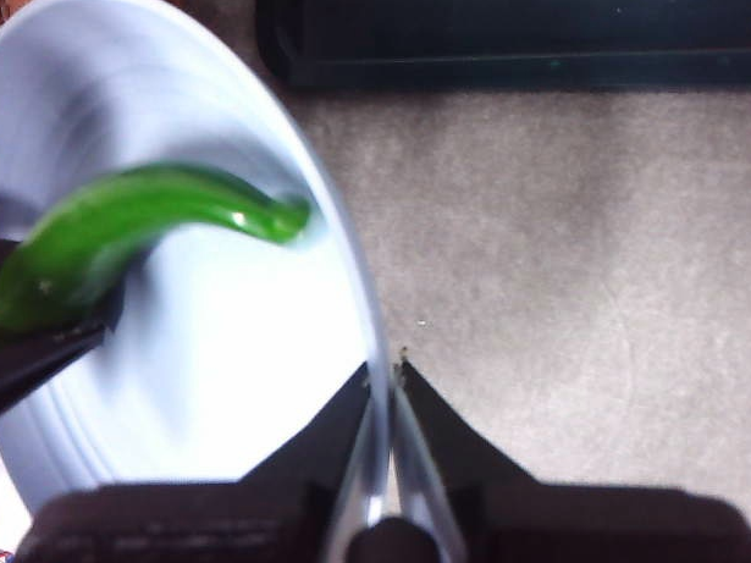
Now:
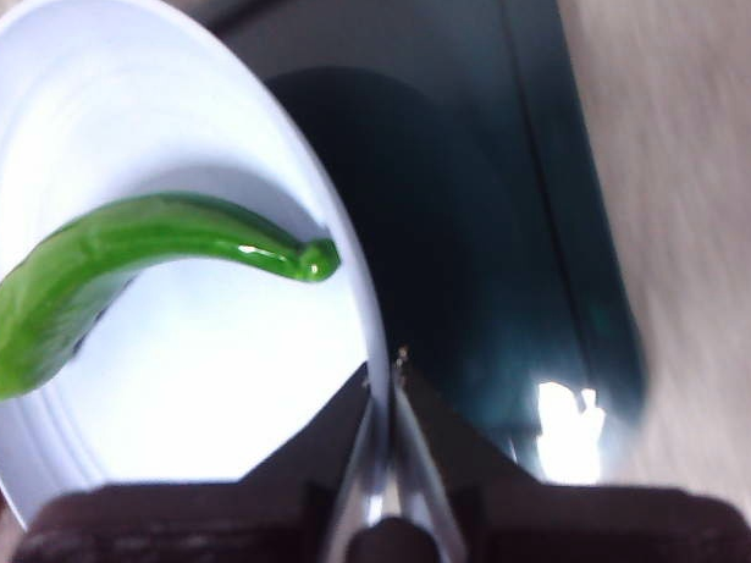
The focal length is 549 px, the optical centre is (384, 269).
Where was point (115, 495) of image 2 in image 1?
on the gripper
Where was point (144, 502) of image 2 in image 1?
on the gripper
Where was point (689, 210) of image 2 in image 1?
out of view
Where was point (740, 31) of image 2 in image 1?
out of view
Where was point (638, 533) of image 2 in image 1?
on the gripper
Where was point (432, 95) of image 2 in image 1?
out of view
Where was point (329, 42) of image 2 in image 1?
out of view
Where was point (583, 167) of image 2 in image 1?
out of view
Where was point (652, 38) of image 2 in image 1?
out of view
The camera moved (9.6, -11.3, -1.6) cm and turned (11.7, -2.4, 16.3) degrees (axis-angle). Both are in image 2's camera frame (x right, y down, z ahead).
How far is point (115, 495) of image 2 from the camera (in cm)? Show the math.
Match in image 1: it moves with the camera, so can't triangulate
Depth: about 5.7 cm
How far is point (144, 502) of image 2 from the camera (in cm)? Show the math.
Match in image 1: it moves with the camera, so can't triangulate
Depth: about 5.5 cm
